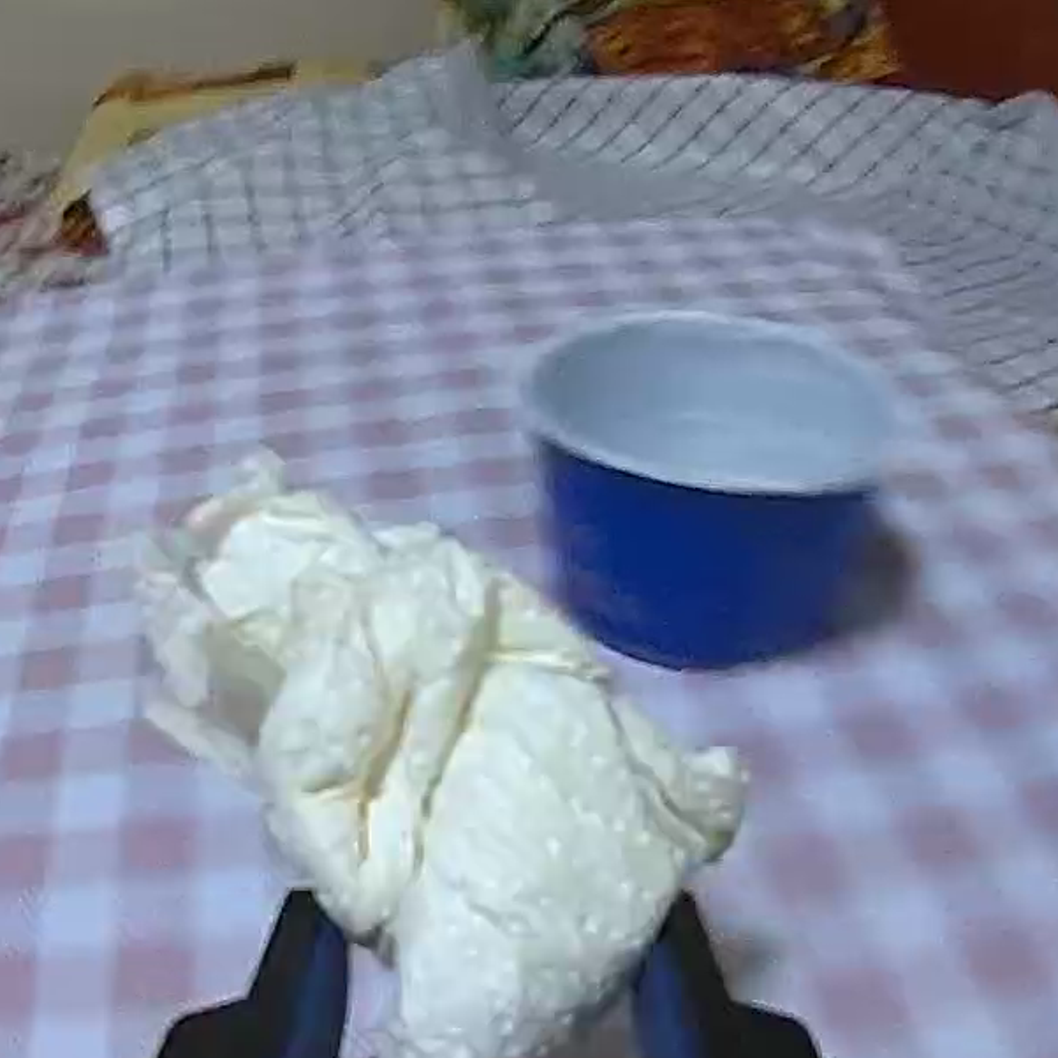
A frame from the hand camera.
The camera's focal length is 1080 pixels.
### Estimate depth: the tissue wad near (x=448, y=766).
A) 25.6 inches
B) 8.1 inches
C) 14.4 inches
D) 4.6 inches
D) 4.6 inches

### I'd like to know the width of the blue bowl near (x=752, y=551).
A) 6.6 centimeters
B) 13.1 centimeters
A) 6.6 centimeters

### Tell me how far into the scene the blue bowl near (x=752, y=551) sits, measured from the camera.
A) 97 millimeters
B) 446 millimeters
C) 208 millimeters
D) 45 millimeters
C) 208 millimeters

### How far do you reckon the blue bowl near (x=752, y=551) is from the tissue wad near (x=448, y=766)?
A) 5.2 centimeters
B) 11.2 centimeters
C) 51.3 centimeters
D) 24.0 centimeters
B) 11.2 centimeters

